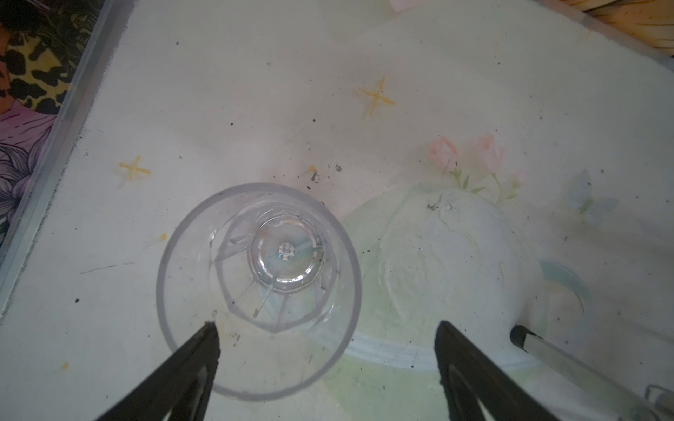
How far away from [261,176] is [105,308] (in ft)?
0.497

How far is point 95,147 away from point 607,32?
1.437 ft

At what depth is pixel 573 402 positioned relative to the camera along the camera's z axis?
19.5cm

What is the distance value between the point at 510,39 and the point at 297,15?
0.583 feet

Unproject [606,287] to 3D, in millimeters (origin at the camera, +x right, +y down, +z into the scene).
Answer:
(231, 66, 197)

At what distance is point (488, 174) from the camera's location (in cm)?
19.4

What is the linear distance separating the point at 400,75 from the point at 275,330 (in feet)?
0.703

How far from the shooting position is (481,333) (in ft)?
0.631

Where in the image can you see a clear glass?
(259, 288)

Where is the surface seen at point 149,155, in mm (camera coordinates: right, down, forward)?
(-138, -34, 183)

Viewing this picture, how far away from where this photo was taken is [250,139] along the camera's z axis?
0.187 metres

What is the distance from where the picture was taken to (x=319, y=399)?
187mm

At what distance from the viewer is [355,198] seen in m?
0.190

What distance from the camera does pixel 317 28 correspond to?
0.190 meters

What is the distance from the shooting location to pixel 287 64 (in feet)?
0.619
